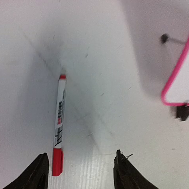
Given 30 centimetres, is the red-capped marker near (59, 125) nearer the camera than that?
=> yes
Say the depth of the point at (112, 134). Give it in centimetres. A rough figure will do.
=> The camera is 19 centimetres from the point at (112, 134).
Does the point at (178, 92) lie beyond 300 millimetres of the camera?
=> no
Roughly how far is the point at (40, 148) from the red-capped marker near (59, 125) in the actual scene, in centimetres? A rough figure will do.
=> Close to 4 centimetres.
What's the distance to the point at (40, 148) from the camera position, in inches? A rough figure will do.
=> It's 6 inches away.
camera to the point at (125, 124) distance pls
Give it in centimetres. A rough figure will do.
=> 19 centimetres or so.
